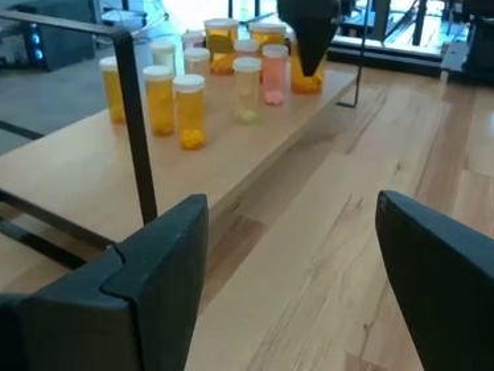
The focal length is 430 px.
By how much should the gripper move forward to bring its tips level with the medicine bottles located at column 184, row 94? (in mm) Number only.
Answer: 260
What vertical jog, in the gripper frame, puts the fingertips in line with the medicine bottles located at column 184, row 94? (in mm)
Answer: down 35
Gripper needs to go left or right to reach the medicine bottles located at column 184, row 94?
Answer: left
